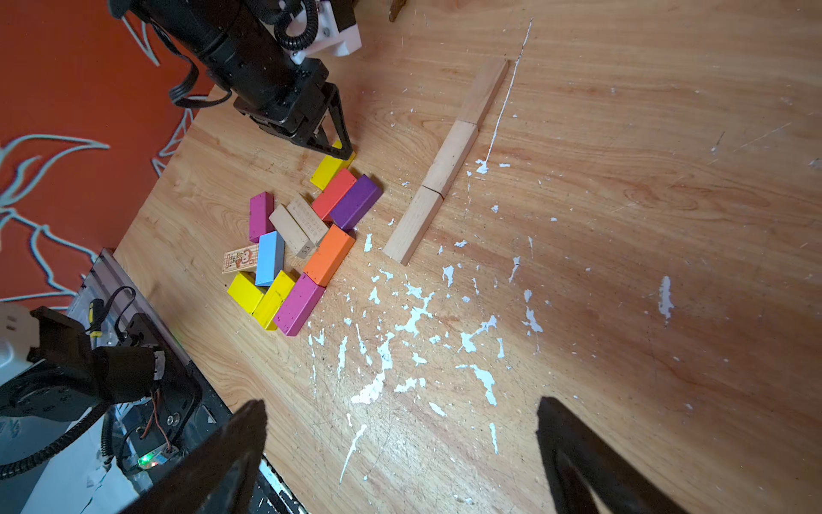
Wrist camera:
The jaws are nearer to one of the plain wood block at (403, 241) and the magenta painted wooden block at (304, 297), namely the plain wood block.
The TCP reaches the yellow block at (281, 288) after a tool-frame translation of 14.1 cm left, 9.5 cm down and 21.4 cm forward.
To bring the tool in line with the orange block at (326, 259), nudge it left.
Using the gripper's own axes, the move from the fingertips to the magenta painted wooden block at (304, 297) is 10.9 cm left, 9.4 cm down and 19.6 cm forward.
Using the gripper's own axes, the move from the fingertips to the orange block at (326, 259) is 8.5 cm left, 6.1 cm down and 21.5 cm forward.
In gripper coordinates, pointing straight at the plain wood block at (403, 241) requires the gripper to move down.
